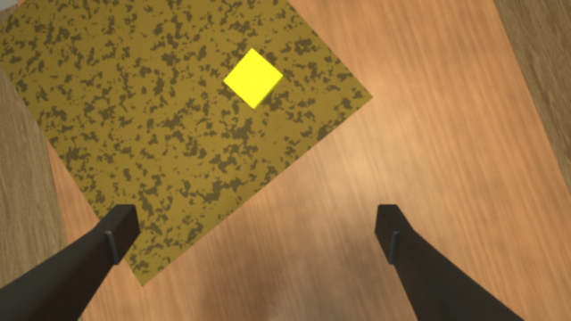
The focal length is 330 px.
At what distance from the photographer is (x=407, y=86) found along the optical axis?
369mm

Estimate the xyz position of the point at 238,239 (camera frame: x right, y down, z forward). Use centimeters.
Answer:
(-5.7, 9.6, 39.6)

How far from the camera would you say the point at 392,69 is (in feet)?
1.23

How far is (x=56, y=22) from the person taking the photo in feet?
1.53

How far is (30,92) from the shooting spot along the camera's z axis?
468 mm

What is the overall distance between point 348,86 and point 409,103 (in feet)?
0.24

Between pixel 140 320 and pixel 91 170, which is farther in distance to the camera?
pixel 91 170

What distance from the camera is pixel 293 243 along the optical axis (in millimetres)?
382

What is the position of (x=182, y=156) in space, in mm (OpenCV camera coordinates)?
(-132, -5, 416)

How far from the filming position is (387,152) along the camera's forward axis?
1.209ft

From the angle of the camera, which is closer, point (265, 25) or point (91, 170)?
point (265, 25)

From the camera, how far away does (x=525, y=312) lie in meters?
0.33

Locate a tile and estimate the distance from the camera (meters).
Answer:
(253, 78), 0.396 meters

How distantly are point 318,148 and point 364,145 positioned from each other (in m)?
0.05

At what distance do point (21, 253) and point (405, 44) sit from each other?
173.6 cm

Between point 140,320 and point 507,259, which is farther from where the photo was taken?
point 140,320

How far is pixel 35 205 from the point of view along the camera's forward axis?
1.41 m

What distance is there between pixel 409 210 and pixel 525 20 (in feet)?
3.66
